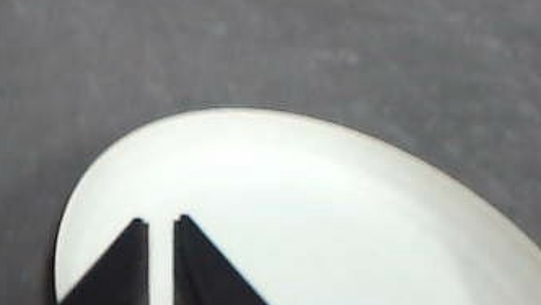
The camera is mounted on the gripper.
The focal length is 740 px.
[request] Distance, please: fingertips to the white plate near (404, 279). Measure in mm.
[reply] 218 mm
